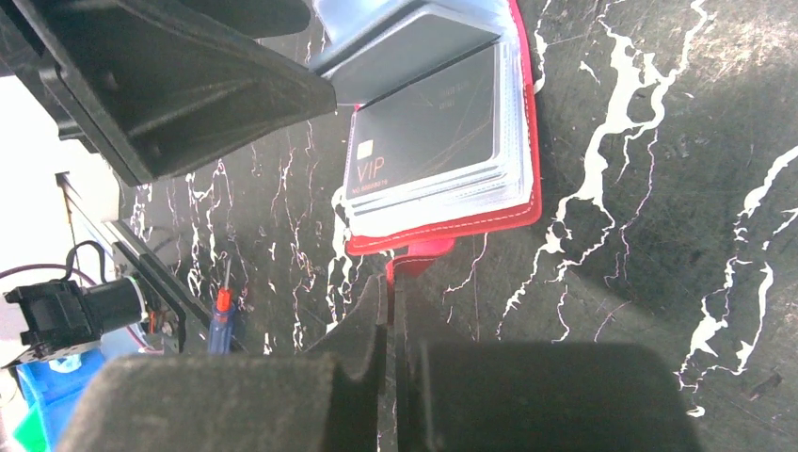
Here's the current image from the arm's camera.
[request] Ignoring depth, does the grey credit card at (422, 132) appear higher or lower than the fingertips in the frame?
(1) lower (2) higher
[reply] 2
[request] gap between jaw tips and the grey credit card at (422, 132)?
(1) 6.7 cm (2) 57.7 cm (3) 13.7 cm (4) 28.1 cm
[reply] 1
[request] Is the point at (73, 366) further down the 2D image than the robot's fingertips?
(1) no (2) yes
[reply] 2
